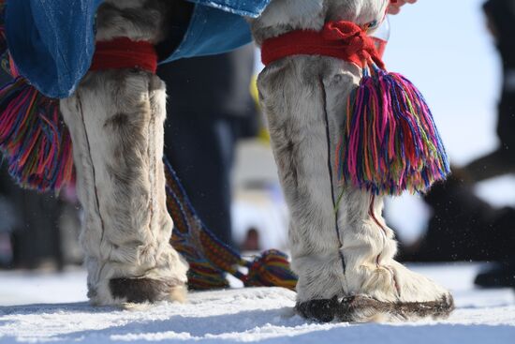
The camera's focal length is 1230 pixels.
Which object, the dark fur patch at (372, 309) or the spot at (167, 4), has more distance to the camera?
Options: the dark fur patch at (372, 309) | the spot at (167, 4)
=> the spot at (167, 4)
Which is farther out, the spot at (337, 222) or the spot at (142, 63)?
Options: the spot at (142, 63) | the spot at (337, 222)
=> the spot at (142, 63)
I need to know if the red trim on garment at (324, 44) is closer than 1 meter to the camera.
Options: No | Yes
=> No
how far away is the dark fur patch at (372, 309) from the red trim on garment at (324, 44)
Options: 0.79 meters | 0.26 meters | 0.45 meters
=> 0.45 meters
What distance is the spot at (292, 175) from the camera at?
Options: 4.52 meters | 2.10 meters | 9.72 meters
=> 2.10 meters
